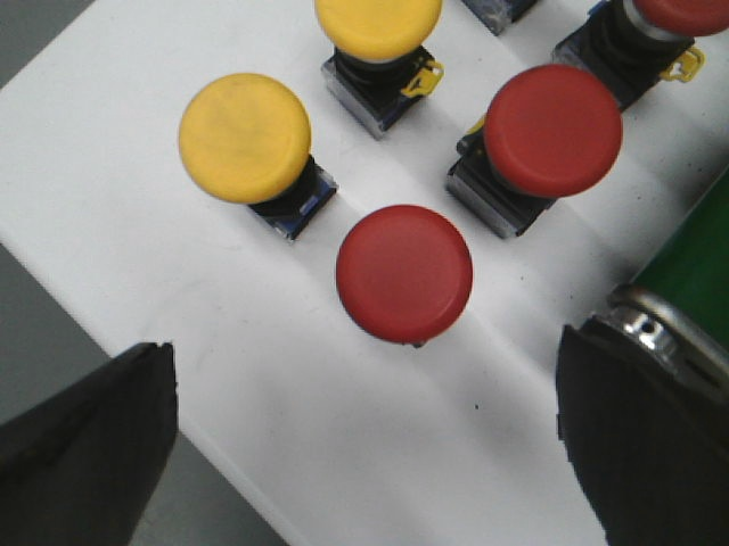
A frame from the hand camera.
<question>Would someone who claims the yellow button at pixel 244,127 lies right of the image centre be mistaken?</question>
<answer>Yes</answer>
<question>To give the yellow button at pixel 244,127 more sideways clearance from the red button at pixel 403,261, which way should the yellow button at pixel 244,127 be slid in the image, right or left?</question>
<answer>Left</answer>
